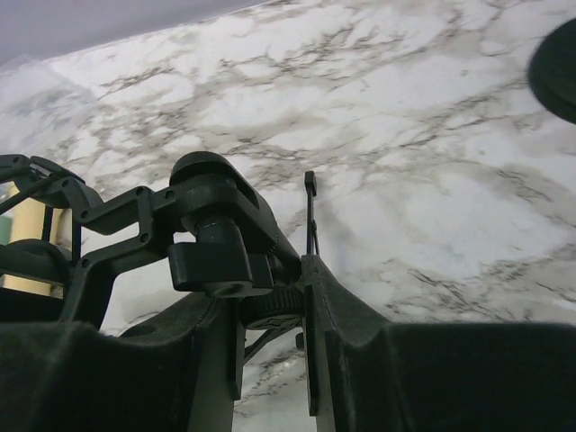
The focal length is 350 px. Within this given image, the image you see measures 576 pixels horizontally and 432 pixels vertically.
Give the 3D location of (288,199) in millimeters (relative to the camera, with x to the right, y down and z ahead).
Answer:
(-2, -16, 302)

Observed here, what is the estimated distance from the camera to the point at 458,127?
0.951ft

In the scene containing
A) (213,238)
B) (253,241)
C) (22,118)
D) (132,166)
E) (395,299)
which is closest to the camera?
(213,238)

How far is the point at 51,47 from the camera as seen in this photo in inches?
19.11

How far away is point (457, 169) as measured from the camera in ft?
0.903

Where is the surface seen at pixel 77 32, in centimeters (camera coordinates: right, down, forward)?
(-28.4, -24.8, 46.7)

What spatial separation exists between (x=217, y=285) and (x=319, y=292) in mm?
28

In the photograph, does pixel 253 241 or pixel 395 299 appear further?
pixel 395 299

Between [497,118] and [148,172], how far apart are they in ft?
1.056

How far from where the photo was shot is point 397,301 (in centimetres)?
24.7

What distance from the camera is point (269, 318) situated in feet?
0.437

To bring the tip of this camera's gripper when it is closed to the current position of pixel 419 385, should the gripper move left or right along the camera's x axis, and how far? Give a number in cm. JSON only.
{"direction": "right", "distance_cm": 1.7}

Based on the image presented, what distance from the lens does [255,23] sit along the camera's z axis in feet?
1.347

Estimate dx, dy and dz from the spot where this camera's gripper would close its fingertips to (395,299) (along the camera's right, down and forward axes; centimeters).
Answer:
(8.0, 3.8, 9.9)

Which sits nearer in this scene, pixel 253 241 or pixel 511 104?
pixel 253 241

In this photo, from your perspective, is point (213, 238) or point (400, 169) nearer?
point (213, 238)

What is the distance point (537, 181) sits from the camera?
0.256 m

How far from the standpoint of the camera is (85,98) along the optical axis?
0.432 metres

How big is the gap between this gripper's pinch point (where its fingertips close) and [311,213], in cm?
13.9

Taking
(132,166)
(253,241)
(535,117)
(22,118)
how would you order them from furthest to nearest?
1. (22,118)
2. (132,166)
3. (535,117)
4. (253,241)

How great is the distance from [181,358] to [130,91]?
1.436 ft

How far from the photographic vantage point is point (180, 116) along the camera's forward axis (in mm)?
377

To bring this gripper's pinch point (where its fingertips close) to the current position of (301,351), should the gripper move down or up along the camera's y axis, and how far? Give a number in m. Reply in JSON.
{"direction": "down", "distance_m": 0.075}

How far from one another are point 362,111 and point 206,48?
0.215 metres

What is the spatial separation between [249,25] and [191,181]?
1.164 ft

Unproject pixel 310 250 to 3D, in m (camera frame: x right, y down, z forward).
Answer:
(0.016, 0.025, 0.270)
